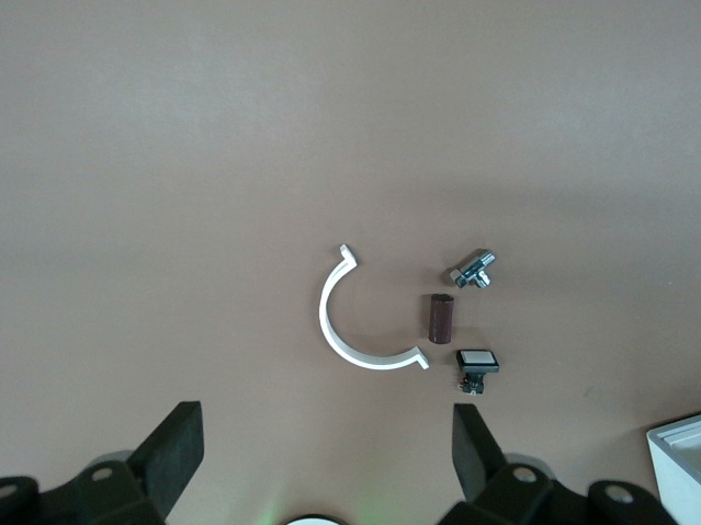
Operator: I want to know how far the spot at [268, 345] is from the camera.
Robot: 584 mm
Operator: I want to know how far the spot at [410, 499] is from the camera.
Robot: 655 mm
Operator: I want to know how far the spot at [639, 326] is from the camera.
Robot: 574 mm
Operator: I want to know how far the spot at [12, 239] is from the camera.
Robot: 544 mm
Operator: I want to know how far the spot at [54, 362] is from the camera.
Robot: 593 mm
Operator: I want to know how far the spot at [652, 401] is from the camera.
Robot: 607 mm
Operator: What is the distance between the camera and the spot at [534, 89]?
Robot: 491 mm
